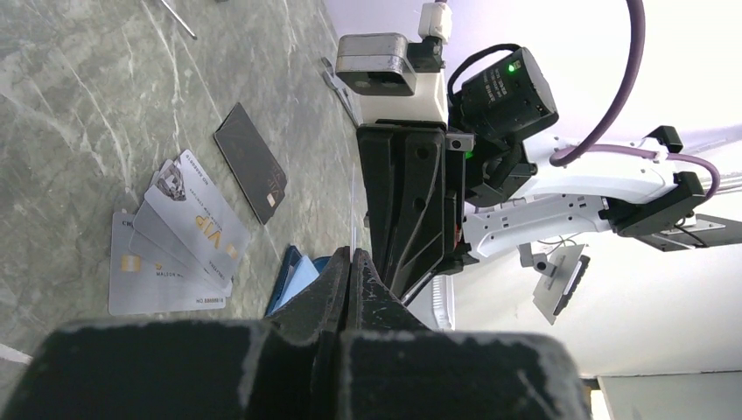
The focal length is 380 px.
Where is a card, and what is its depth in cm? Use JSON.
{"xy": [258, 172], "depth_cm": 33.1}
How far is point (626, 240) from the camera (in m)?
1.303
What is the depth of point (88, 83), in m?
0.198
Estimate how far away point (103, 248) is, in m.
0.189
